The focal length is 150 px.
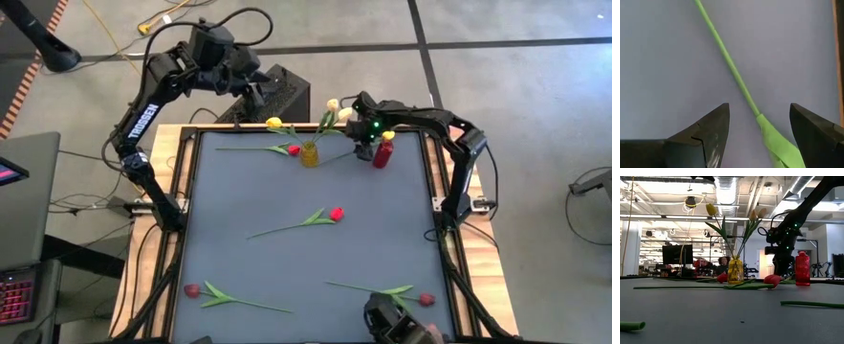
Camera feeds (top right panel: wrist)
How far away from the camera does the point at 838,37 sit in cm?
12.1

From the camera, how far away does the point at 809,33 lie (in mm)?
125

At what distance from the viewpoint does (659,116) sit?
13.3 cm

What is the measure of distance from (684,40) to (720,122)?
0.08m

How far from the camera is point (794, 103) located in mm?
100

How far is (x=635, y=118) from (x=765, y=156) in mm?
116

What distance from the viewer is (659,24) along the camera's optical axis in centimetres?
13.3

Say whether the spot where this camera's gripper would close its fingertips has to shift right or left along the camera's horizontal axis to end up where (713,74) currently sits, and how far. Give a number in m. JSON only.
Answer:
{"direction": "left", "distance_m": 0.036}

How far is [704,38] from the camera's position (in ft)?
0.43

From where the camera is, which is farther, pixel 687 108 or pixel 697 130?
pixel 687 108

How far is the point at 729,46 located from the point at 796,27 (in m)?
0.06

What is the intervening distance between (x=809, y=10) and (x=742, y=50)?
0.07 meters

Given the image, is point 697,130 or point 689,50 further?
point 689,50

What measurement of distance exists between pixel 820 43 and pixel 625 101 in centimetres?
17.4

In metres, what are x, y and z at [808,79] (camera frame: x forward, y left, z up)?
(0.124, -0.066, 0.004)

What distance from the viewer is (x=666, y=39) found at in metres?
0.13

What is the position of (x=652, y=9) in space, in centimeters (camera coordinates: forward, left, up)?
(13.4, 6.7, 6.3)

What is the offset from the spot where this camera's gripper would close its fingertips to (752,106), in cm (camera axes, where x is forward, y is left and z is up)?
(1.9, 0.3, 0.0)

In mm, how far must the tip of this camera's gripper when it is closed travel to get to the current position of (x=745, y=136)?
34

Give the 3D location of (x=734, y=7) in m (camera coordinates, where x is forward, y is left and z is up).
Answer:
(0.129, -0.003, 0.066)

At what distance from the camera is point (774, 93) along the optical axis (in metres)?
0.13

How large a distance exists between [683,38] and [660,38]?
0.062 ft

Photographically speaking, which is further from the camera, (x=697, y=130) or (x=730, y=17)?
(x=730, y=17)

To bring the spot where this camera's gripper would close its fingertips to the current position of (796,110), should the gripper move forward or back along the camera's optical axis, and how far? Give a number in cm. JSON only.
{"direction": "back", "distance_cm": 2.0}

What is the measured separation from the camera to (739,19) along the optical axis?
0.423 feet
